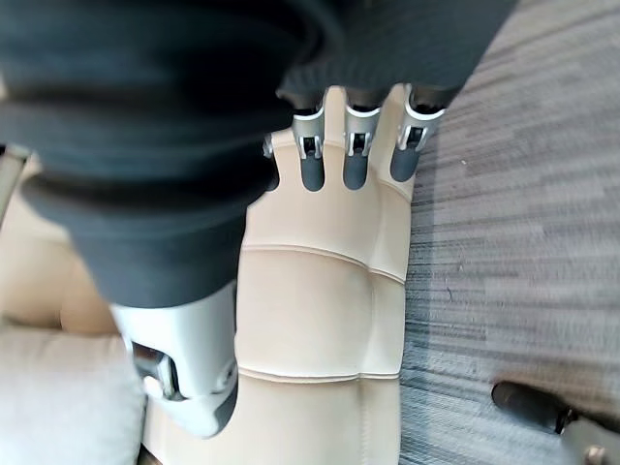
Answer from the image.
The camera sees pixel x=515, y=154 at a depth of 64.2 cm.
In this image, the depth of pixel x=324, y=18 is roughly 6.1 cm.
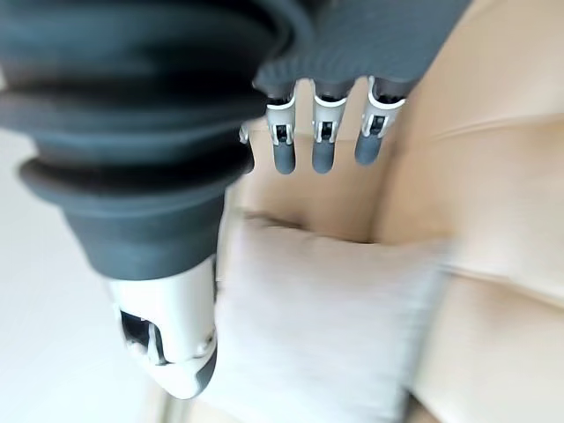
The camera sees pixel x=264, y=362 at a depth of 53.9 cm.
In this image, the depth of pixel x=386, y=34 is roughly 6.1 cm.
